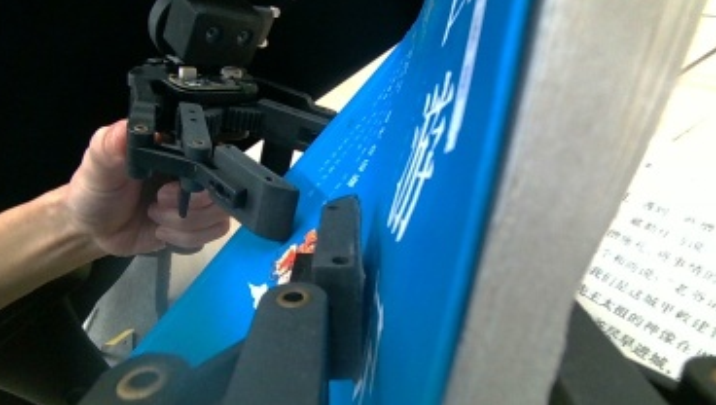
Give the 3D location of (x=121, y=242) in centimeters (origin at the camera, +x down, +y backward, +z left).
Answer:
(2.6, -27.0, 15.2)

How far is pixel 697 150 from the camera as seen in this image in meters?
0.252

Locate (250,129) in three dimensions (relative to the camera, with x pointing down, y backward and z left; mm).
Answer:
(-41, -236, 60)

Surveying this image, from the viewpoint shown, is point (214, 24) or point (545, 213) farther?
point (214, 24)

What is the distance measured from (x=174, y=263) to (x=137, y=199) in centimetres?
20.3

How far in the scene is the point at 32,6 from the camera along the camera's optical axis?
1.527 feet

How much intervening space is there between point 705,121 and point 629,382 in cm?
28.6

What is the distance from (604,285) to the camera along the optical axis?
8.69 inches

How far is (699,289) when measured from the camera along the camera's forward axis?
0.656ft

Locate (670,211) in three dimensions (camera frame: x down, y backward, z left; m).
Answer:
(0.005, -0.233, -0.173)

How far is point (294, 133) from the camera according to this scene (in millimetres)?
237

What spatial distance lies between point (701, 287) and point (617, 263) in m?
0.036

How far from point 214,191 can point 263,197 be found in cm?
2.5

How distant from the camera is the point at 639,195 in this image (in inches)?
9.76

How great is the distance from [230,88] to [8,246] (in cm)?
23.5

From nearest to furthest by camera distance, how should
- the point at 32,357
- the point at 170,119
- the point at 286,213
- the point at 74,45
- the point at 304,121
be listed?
the point at 286,213 < the point at 170,119 < the point at 304,121 < the point at 32,357 < the point at 74,45

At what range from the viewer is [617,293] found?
0.215 meters

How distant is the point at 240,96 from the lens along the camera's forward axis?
0.760 ft

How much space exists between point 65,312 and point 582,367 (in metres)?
0.509

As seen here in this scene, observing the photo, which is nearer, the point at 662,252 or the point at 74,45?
the point at 662,252

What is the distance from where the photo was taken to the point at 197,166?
0.166m

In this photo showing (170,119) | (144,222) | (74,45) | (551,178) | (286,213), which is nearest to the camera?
(551,178)

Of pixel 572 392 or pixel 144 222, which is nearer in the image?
pixel 572 392
